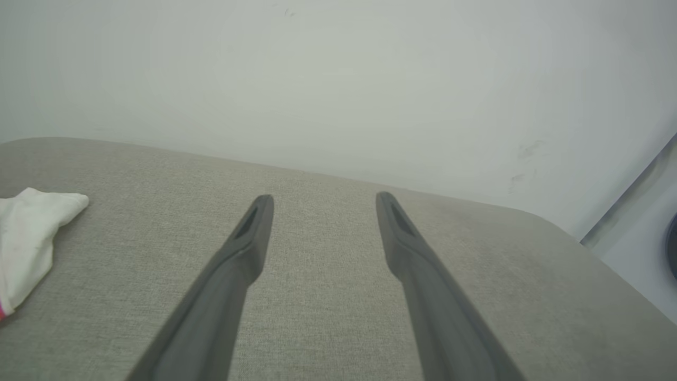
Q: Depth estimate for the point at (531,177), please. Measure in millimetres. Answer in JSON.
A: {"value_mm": 812}
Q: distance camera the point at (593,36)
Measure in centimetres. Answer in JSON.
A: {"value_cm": 61.6}
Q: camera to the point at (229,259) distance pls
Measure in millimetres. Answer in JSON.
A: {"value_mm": 75}
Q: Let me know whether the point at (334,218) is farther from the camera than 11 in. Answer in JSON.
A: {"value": true}
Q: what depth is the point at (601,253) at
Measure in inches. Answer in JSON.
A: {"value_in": 36.4}
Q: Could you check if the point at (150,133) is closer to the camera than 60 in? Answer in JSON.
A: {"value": true}
